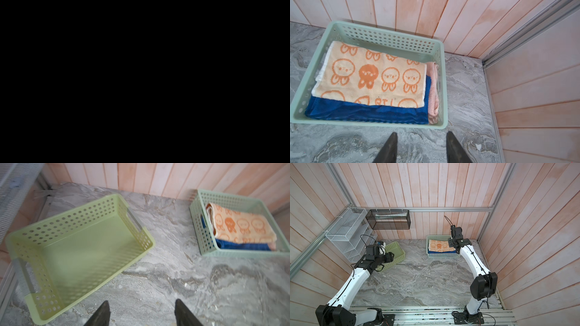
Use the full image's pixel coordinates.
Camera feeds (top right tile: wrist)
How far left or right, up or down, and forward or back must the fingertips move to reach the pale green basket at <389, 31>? Looks like 9.5 centimetres to the left, 3.6 centimetres up and 30.2 centimetres forward.
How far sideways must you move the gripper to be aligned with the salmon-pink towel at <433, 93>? Estimate: 3.4 centimetres to the right.
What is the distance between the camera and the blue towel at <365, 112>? Maybe 28.9 centimetres.
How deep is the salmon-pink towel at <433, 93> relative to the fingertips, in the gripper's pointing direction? 20.8 centimetres.
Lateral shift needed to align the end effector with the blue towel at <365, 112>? It's 14.2 centimetres to the left.
